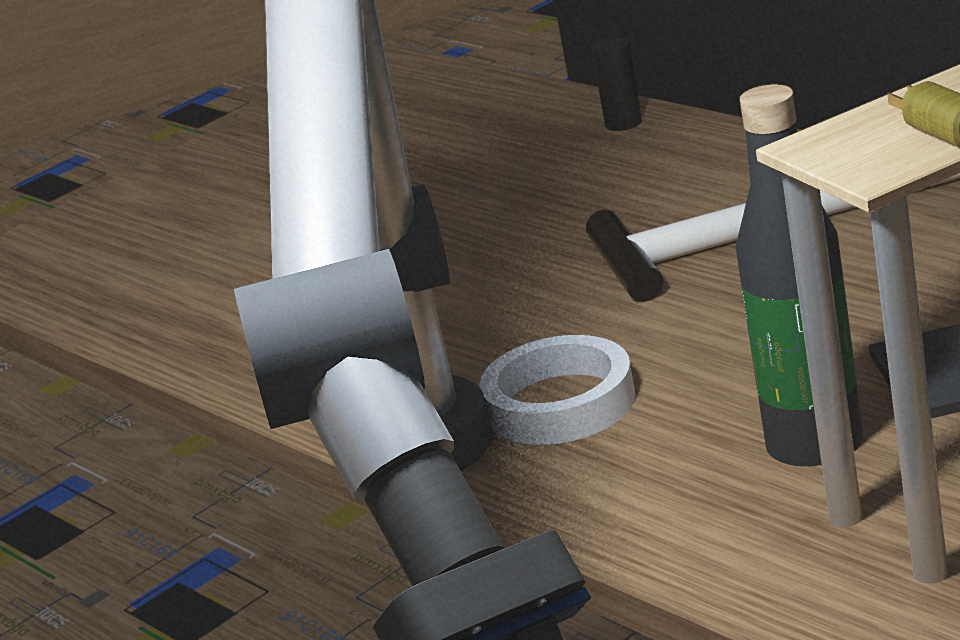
Question: Given 2900 millimetres, is the bottle at (780, 293) nearer the camera than that? Return a boolean.
Answer: true

Question: Camera-to-spot at pixel (291, 185) range (mm)?
Answer: 1004 millimetres

Question: Let me know the depth of the spot at pixel (353, 86). Report lengths in mm.
Answer: 1053 millimetres

Question: Compare the spot at pixel (326, 279) with the spot at pixel (849, 168): which one is closer to the camera?
Answer: the spot at pixel (326, 279)

Question: What's the depth of the spot at pixel (814, 392) in this frame (mm)?
Answer: 1221 millimetres

